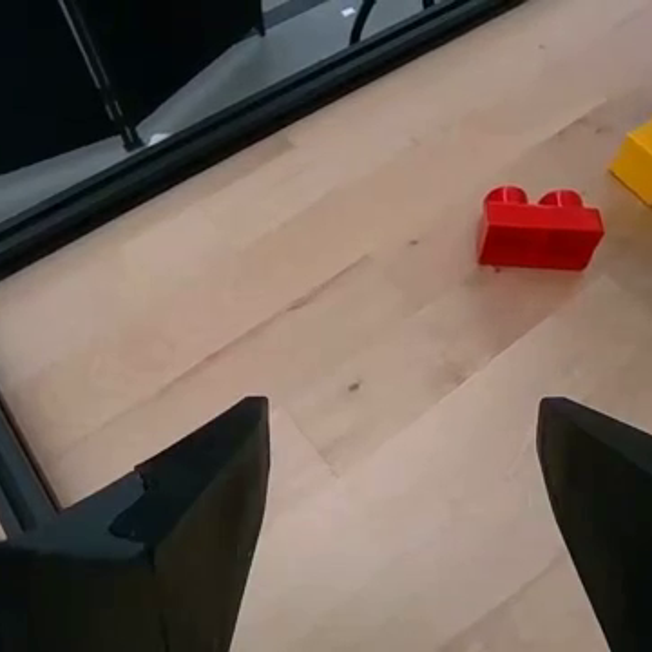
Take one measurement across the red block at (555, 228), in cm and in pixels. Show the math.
Physical size ≈ 6.7 cm
Endpoints: (481, 225), (604, 231)
Apparent size = √((604 - 481)² + (231 - 225)²) = 123 px
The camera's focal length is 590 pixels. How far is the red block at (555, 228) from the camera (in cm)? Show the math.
Depth = focal length × physical size / apparent size = 590 × 6.7 / 123 = 32.1 cm
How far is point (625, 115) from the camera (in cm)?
40.5
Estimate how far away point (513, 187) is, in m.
0.342
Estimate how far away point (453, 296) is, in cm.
33.9
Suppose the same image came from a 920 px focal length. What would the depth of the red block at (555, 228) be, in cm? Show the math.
Depth = focal length × physical size / apparent size = 920 × 6.7 / 123 = 50.1 cm
